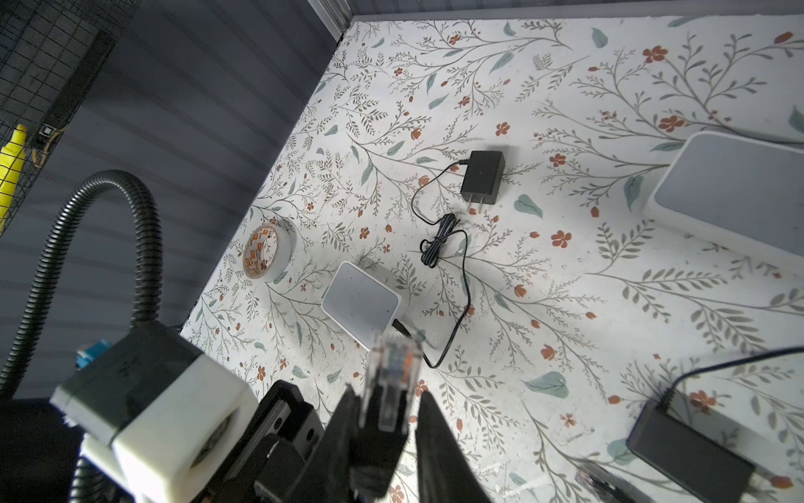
> Which of the tape roll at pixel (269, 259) or the plug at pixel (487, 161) survives longer if the picture is cropped upward from its bottom?
The plug.
> Filling the blank in 'the tape roll is to the ___ of the plug', which word makes it true, left or right?
Left.
> Scanning upward from the bottom edge of the image, which of the plug or the tape roll do you hit last?
The plug.
> Which side of the tape roll, left or right, should a spoon go if it must sit between the tape roll and the plug in the picture?
Right.
